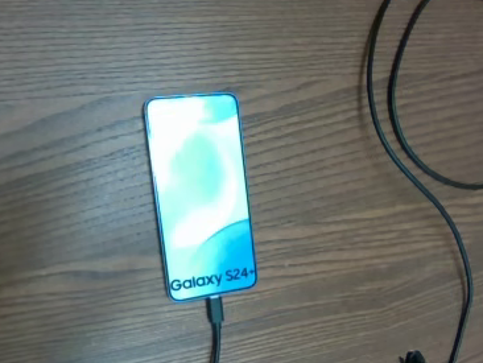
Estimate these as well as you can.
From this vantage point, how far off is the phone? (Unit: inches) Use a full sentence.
The scene depth at the phone is 13.1 in.

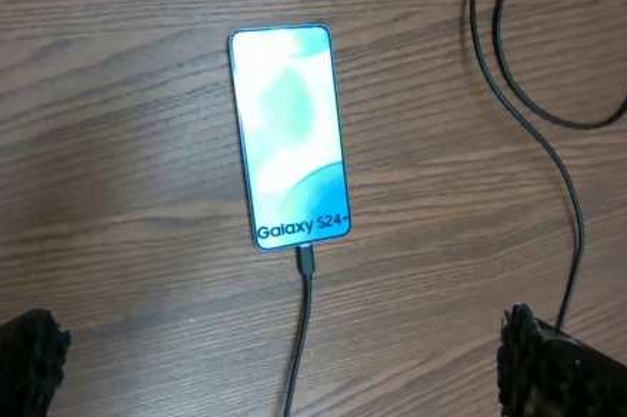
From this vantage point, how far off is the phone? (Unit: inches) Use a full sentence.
The scene depth at the phone is 13.1 in.

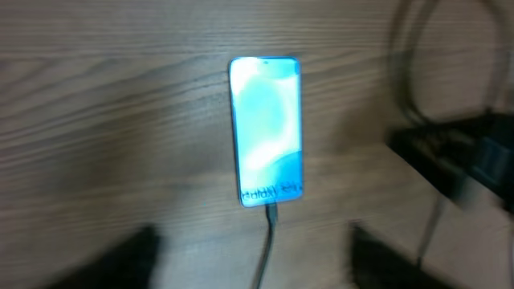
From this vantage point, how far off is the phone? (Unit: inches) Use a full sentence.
The scene depth at the phone is 10.7 in.

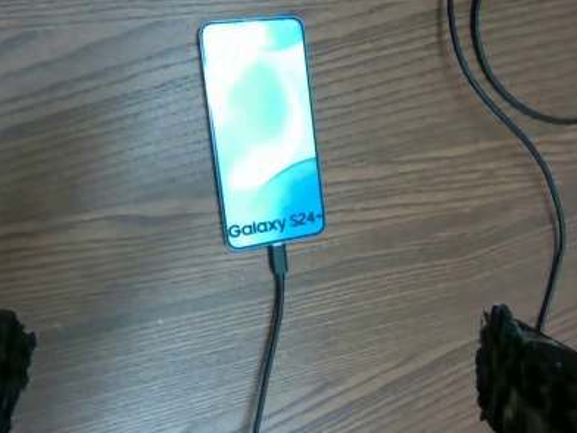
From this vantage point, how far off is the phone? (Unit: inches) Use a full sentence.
The scene depth at the phone is 13.1 in.

